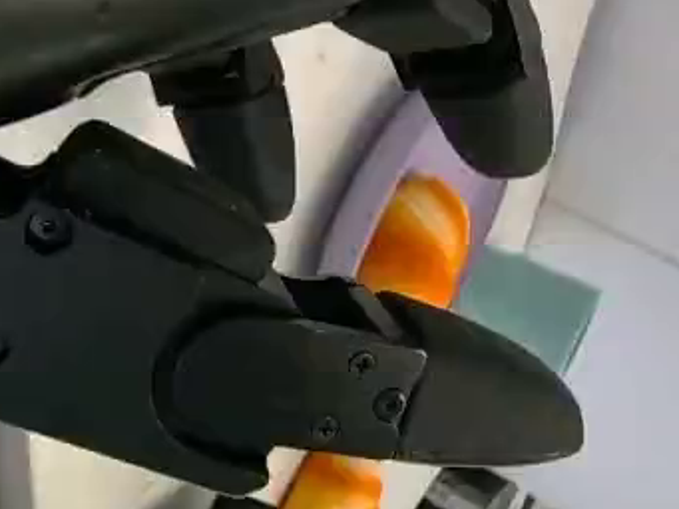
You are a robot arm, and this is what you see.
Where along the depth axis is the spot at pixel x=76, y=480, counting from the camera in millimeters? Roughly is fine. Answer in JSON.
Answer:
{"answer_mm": 275}
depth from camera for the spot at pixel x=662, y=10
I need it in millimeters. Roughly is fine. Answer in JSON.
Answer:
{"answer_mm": 579}
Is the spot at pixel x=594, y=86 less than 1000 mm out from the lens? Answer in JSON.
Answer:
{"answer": true}
